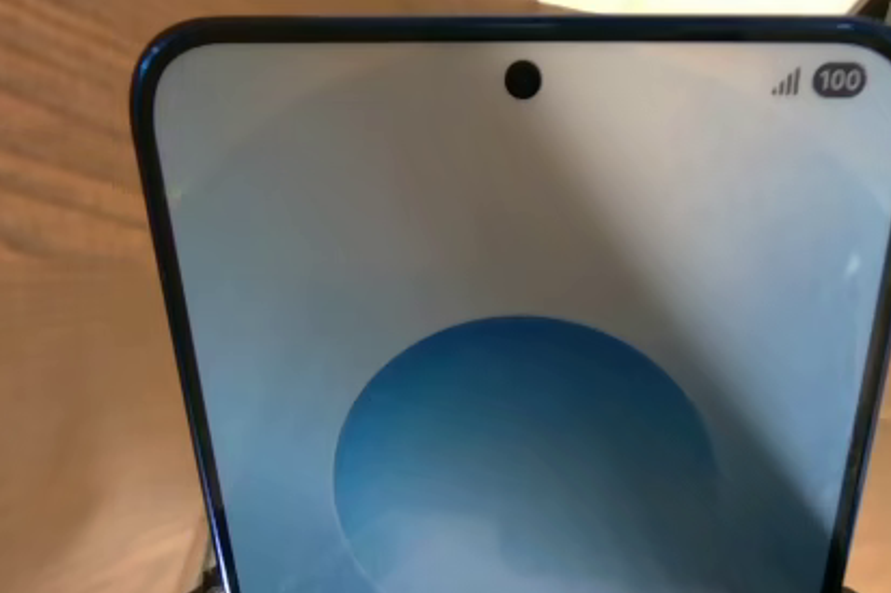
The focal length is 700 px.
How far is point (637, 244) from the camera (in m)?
0.07
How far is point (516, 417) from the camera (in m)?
0.08
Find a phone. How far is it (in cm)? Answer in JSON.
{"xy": [533, 231], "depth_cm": 7.2}
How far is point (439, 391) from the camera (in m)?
0.08
